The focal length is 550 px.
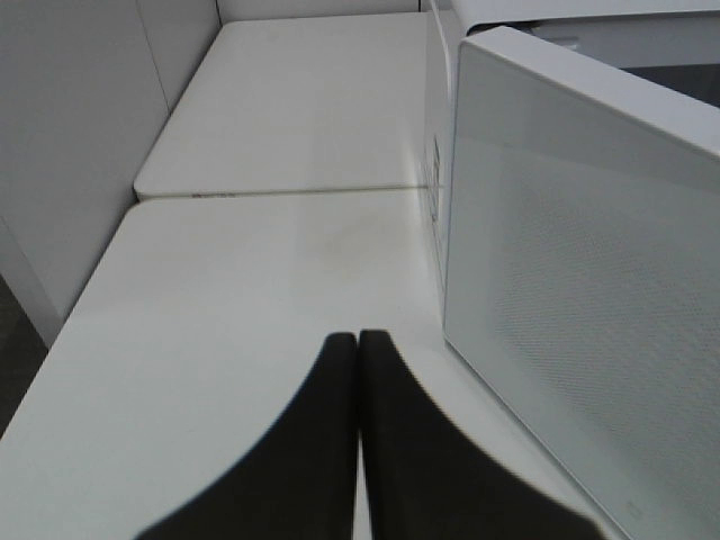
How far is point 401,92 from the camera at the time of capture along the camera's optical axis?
81.7 centimetres

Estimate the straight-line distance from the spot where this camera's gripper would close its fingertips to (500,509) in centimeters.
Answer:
6.3

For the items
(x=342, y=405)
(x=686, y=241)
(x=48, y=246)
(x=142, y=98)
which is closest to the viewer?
(x=342, y=405)

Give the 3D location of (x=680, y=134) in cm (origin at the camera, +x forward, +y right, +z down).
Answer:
(21.1, 12.1, -4.2)

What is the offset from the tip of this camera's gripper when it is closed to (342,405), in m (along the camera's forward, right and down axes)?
(-0.033, -0.002, -0.006)

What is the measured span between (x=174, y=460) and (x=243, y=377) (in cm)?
7.8

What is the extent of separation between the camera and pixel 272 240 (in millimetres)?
577

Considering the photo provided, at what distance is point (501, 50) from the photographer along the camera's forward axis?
0.900 feet

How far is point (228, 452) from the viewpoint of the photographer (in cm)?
39.4

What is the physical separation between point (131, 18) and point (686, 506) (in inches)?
28.60

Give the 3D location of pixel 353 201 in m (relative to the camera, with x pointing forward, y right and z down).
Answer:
(0.619, -0.005, -0.049)

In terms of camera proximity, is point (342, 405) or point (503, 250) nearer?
point (342, 405)

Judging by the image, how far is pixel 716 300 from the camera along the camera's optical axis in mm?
224

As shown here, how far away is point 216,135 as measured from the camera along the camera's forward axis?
0.753 meters

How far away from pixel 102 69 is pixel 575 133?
53.8 centimetres

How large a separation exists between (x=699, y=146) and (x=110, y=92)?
1.958 ft

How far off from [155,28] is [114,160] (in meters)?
0.244

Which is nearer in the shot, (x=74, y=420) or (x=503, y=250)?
(x=503, y=250)

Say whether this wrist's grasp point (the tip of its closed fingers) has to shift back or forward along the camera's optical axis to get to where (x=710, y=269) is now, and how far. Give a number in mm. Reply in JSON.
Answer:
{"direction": "forward", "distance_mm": 100}

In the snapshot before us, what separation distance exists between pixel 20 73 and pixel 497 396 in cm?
46.7

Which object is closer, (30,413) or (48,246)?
(30,413)

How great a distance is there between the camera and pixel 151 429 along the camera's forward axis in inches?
16.30

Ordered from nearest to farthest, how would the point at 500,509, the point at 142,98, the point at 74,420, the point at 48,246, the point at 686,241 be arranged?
the point at 500,509 → the point at 686,241 → the point at 74,420 → the point at 48,246 → the point at 142,98

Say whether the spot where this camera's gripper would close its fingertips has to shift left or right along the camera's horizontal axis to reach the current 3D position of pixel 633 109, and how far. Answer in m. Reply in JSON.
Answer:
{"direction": "right", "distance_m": 0.111}

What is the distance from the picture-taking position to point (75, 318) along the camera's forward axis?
0.510 metres

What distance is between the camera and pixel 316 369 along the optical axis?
0.099m

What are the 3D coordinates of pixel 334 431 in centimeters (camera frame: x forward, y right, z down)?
(8.0, -0.3, 2.7)
